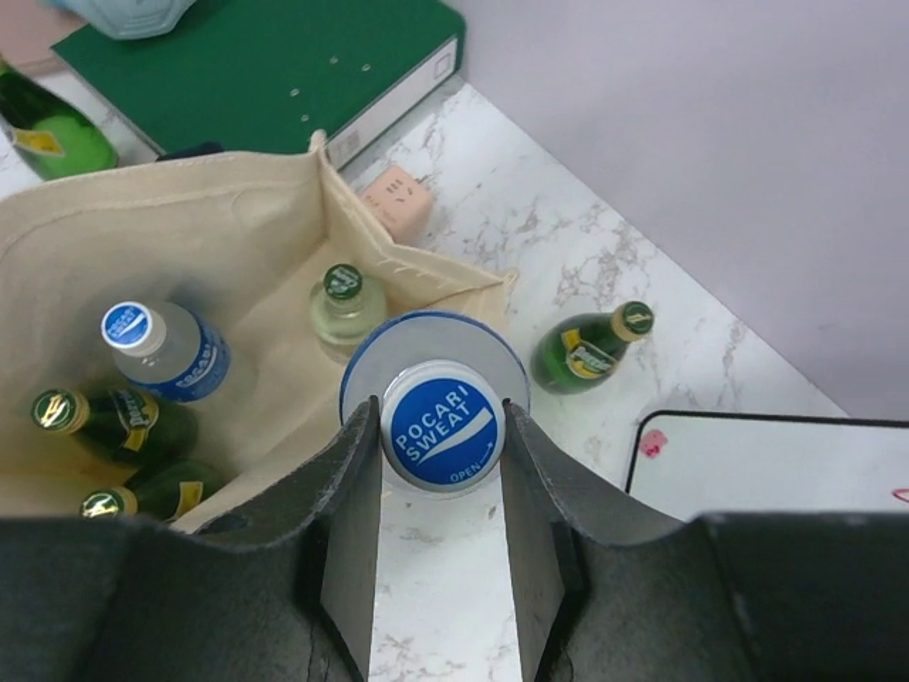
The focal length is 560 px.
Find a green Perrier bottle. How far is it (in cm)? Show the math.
Pixel: (578, 354)
Opposite edges: (578, 316), (608, 376)
Size in pixels = sqrt((608 - 578)**2 + (376 - 316)**2) = 67 px
Real size ~ 5.6 cm
Depth = focal length * real size / size in pixels = 560 * 5.6 / 67 = 46.8 cm
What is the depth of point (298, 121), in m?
0.53
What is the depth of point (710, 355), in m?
0.60
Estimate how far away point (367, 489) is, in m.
0.11
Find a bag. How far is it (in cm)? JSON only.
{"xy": [225, 235], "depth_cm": 40.8}
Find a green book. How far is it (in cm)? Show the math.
Pixel: (250, 74)
Opposite edges: (87, 83), (439, 83)
Size in pixels = 439 - 87 = 352 px
Real size ~ 35.6 cm
Depth = focal length * real size / size in pixels = 560 * 35.6 / 352 = 56.6 cm
